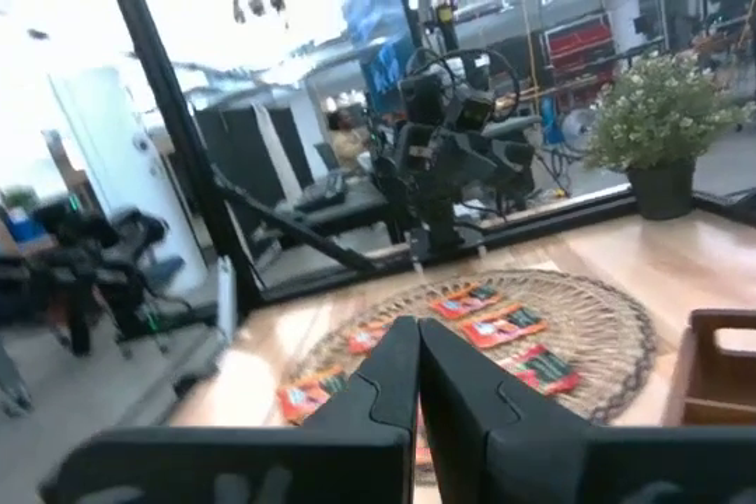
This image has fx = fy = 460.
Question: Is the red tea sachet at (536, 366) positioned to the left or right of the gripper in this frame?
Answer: right

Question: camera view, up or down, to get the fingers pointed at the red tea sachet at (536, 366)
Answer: down

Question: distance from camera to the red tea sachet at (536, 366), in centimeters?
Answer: 40 cm

